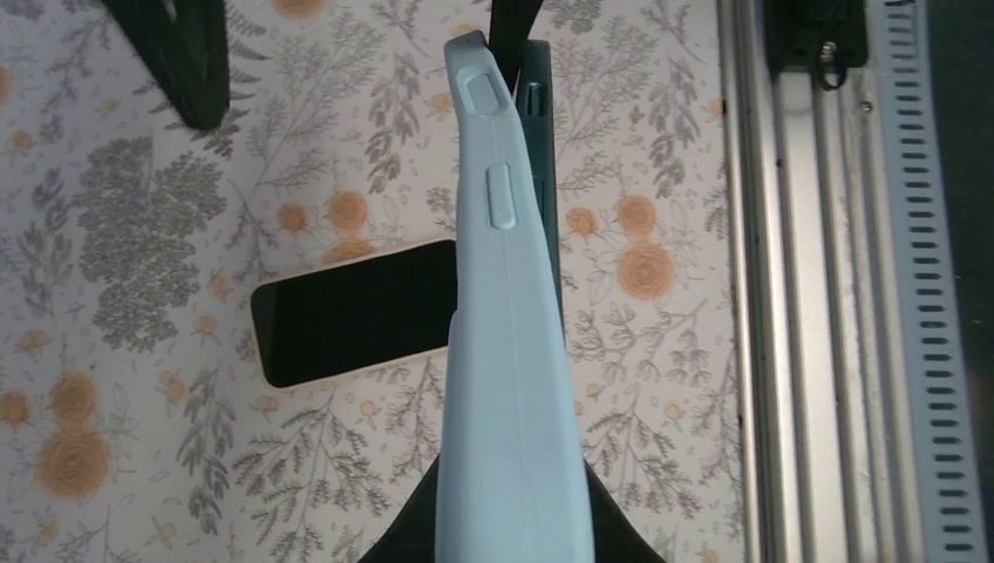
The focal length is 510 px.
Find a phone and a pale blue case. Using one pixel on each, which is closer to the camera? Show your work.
Phone: pixel (356, 316), depth ≈ 33.4 cm
Pale blue case: pixel (512, 516), depth ≈ 5.5 cm
Depths: 5.5 < 33.4
Closer: pale blue case
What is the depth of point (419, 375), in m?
0.34
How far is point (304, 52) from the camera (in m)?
0.37
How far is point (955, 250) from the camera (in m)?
0.35
